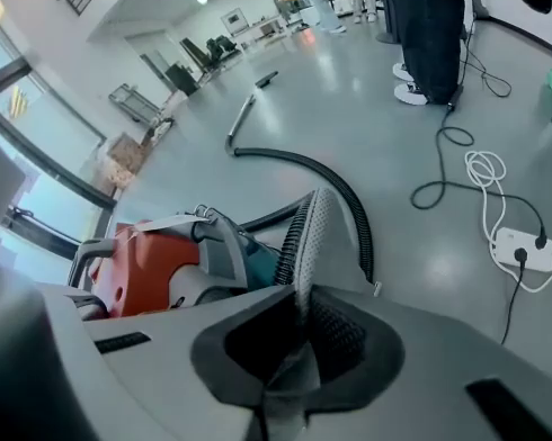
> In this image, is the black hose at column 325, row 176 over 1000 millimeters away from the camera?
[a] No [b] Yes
a
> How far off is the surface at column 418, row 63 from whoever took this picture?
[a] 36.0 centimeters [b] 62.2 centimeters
a
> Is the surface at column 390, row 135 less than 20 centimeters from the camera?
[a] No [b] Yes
a
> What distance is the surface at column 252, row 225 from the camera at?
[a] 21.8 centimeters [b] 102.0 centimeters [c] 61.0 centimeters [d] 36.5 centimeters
c
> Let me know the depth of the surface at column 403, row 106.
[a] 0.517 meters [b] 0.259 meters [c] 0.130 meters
a
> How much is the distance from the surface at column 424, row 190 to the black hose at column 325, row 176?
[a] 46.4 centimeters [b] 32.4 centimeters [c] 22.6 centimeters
b
